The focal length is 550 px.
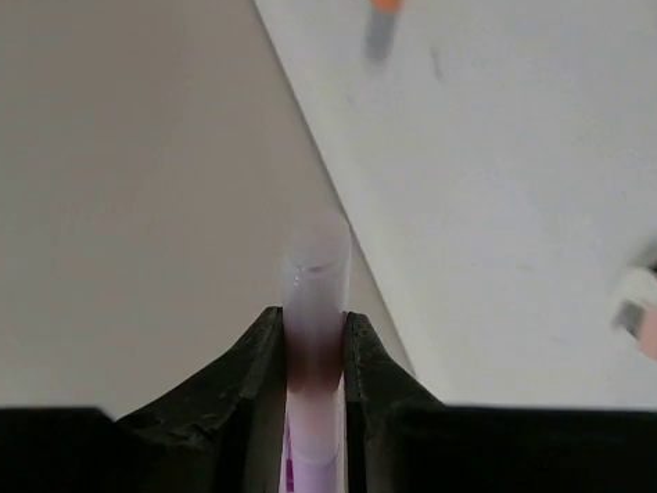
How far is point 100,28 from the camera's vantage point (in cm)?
64.1

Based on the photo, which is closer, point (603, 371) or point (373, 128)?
point (603, 371)

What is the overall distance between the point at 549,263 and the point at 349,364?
0.334m

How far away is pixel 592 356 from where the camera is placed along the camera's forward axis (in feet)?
1.299

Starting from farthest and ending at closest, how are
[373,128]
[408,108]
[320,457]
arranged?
[373,128]
[408,108]
[320,457]

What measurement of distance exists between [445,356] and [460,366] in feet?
0.087

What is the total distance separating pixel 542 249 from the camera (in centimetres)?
39.8

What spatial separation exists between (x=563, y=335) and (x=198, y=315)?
41.3cm

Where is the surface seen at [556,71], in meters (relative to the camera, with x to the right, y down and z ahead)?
(0.136, -0.104, 0.323)

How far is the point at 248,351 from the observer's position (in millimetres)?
109

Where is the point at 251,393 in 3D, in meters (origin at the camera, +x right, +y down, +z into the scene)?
(-0.012, 0.024, 0.087)

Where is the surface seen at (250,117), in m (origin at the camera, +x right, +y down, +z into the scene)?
(-0.099, -0.163, 0.695)

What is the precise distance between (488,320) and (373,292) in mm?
240

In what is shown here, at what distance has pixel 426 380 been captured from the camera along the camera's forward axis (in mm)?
702

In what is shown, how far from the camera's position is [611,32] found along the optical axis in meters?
0.282

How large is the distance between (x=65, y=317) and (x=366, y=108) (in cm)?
39.7

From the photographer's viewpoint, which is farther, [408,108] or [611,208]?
[408,108]

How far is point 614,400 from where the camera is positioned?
0.392 m

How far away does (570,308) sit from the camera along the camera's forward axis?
39.6cm

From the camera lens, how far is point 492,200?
428 mm

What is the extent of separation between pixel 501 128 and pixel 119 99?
45.5 cm

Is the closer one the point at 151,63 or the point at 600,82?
the point at 600,82

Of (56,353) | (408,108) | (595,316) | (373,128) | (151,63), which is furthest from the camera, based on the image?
(151,63)
